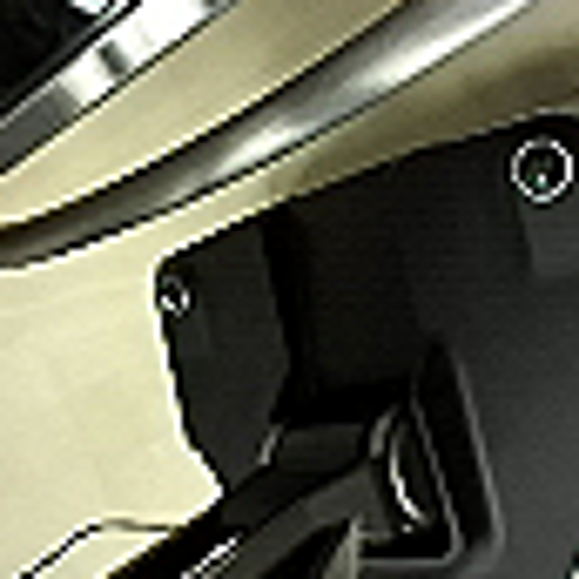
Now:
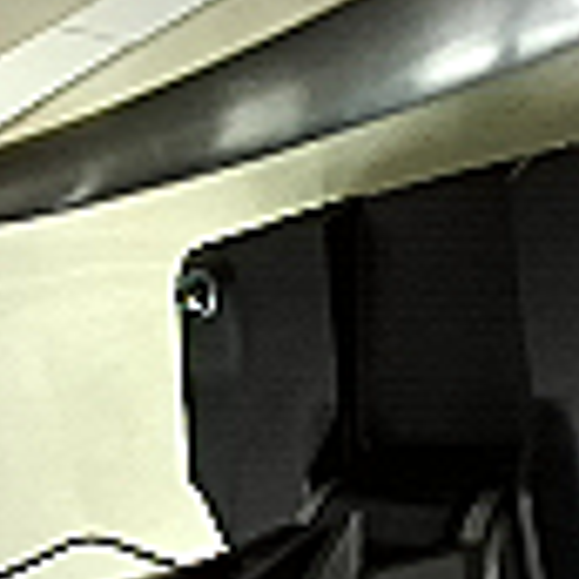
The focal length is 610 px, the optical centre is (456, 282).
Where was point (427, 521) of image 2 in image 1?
[349, 431]
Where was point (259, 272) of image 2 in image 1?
[214, 271]
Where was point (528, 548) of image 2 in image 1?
[423, 440]
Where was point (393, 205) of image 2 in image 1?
[314, 203]
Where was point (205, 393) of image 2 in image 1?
[189, 372]
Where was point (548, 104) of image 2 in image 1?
[435, 102]
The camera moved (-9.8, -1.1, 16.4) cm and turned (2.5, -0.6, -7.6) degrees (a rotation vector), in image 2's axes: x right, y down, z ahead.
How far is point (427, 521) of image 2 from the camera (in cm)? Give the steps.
In image 1: (349, 431)
Lens distortion: small
Corrected for the turn = (349, 431) rotated by (-2.5, 0.6, 7.6) degrees = (334, 444)
Parallax in x = 334 - 427 = -93 px
Pixels from centre = 334 - 456 = -122 px
Depth = (focal length * move right - pixels from centre * move ahead) / parallax = (610 * (-9.8) - (-122) * 16.4) / (-93) = (-5978 - (-2000.8)) / (-93) = -3977.2 / (-93) = 42.8 cm
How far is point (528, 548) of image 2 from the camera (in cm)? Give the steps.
In image 1: (423, 440)
Lens distortion: small
Corrected for the turn = (423, 440) rotated by (-2.5, 0.6, 7.6) degrees = (406, 463)
Parallax in x = 406 - 528 = -122 px
Pixels from centre = 406 - 456 = -50 px
Depth = (focal length * move right - pixels from centre * move ahead) / parallax = (610 * (-9.8) - (-50) * 16.4) / (-122) = (-5978 - (-820)) / (-122) = -5158 / (-122) = 42.3 cm
